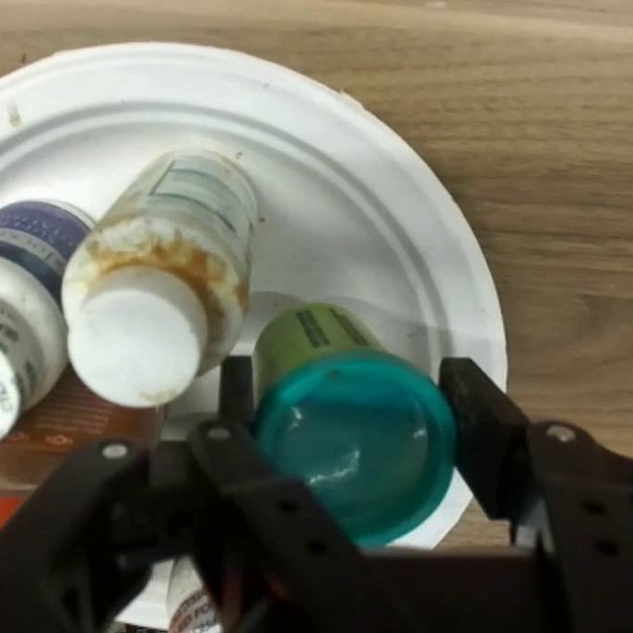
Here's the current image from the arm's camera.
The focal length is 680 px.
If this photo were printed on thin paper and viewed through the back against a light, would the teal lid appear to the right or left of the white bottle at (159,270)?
left
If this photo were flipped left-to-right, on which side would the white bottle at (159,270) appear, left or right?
right
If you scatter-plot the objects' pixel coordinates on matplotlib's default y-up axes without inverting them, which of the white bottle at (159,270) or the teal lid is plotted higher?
the teal lid
